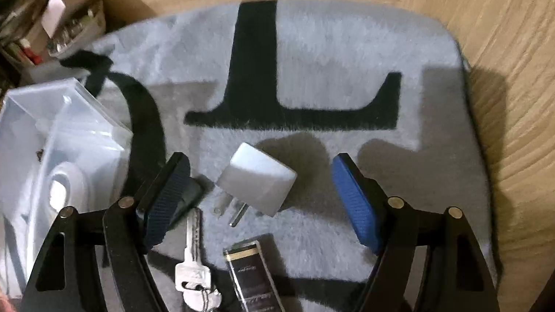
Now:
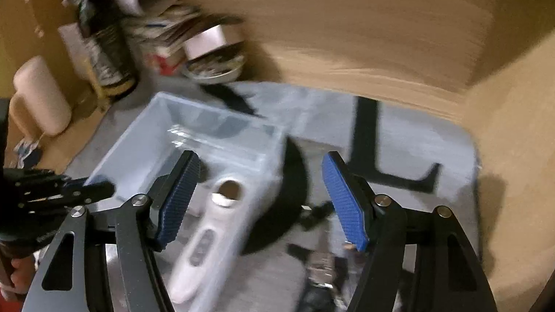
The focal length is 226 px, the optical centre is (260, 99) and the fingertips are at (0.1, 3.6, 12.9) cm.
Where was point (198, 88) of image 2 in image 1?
[63, 65]
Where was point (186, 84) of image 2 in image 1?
[53, 66]
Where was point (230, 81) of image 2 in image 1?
[89, 42]
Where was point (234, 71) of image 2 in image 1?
[87, 30]
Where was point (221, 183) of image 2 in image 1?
[51, 179]
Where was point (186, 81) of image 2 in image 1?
[53, 63]
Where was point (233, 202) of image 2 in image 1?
[68, 201]
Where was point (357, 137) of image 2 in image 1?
[240, 58]
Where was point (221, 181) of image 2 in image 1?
[51, 177]
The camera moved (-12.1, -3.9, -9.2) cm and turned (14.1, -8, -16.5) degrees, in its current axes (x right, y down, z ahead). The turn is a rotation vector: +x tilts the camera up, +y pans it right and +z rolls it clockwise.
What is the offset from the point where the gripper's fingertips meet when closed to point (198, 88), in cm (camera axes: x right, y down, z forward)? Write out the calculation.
Same point in image 1: (63, 65)
Lens distortion: too large to triangulate
Depth ~ 35.3 cm
Right of the camera ~ -9.9 cm
Down from the camera ~ -1.8 cm
Offset = (right, down, depth) - fingertips = (-9.9, -1.8, 35.3) - (0.1, 3.6, 12.9) = (-10.0, -5.4, 22.4) cm
Between the fingers? no
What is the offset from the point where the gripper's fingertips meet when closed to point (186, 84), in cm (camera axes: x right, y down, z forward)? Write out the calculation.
Same point in image 1: (53, 66)
Lens distortion: too large to triangulate
Depth ~ 35.5 cm
Right of the camera ~ -12.0 cm
Down from the camera ~ -2.6 cm
Offset = (right, down, depth) - fingertips = (-12.0, -2.6, 35.5) - (0.1, 3.6, 12.9) = (-12.1, -6.2, 22.6) cm
Between the fingers? no
